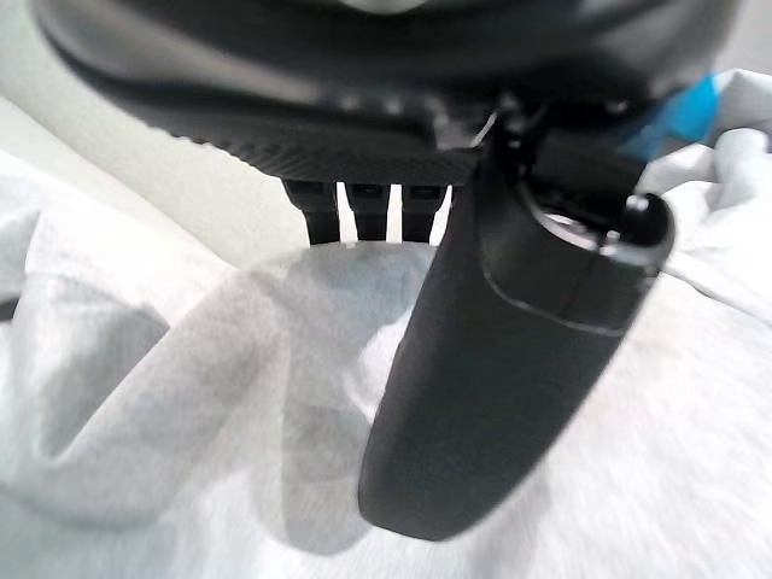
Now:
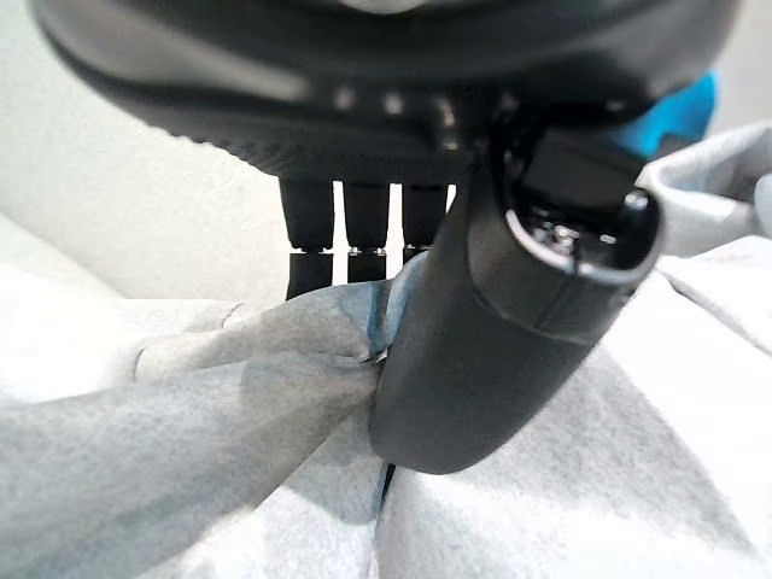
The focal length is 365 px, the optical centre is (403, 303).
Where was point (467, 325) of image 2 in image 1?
on the gripper
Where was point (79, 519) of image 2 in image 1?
[228, 369]
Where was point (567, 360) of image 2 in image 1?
on the gripper
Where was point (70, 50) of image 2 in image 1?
on the gripper
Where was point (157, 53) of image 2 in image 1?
on the gripper
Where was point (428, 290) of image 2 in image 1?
on the gripper
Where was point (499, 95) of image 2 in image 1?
on the gripper
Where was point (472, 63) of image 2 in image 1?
on the gripper
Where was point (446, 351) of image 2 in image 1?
on the gripper
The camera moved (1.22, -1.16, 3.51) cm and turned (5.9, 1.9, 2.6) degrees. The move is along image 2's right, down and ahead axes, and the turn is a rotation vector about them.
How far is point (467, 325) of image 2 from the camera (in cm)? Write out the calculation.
Same point in image 1: it moves with the camera, so can't triangulate
Depth ≈ 6.0 cm
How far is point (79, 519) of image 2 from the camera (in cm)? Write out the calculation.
Same point in image 1: (228, 369)
Lens distortion: small
With the camera's turn undone = (228, 369) rotated by (-5.9, -1.9, -2.6) degrees = (212, 419)
Shift in x = 212 − 79 = 133 px
Pixels from centre = 212 − 403 = -191 px
Depth = (focal length × move right − pixels from centre × move ahead) / shift = (365 × 1.22 − (-191) × 3.51) / 133 = (445.3 − (-670.41)) / 133 = 1115.71 / 133 = 8.4 cm
